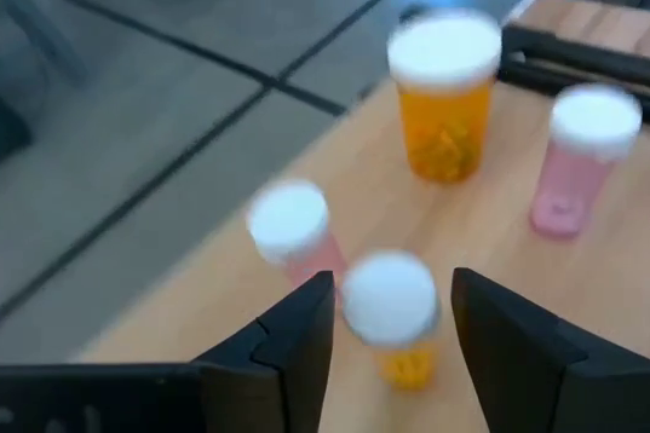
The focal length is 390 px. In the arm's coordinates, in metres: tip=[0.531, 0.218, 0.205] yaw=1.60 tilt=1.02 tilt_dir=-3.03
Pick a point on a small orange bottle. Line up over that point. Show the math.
Small orange bottle: pixel (391, 315)
Going straight down, the gripper lands at: (392, 287)
Offset right in the picture ≈ 0.000 m
Offset up in the picture ≈ -0.010 m
Picture right, in the arm's axes = (cos(yaw), sin(yaw)) = (cos(1.60), sin(1.60)) = (-0.029, 1.000)
Picture up, in the arm's axes = (-sin(yaw), cos(yaw)) = (-1.000, -0.029)
Move = offset right × picture right + offset up × picture up = 0.000 × (-0.029, 1.000) + (-0.010) × (-1.000, -0.029) = (0.010, 0.000) m
Target = tip + move = (0.531, 0.218) + (0.010, 0.000) = (0.541, 0.218) m
Distance to move = √(0.010² + 0.000²) = 0.010 m
Lined up before the move (within 0.02 m)? 0.010 < 0.02, so yes
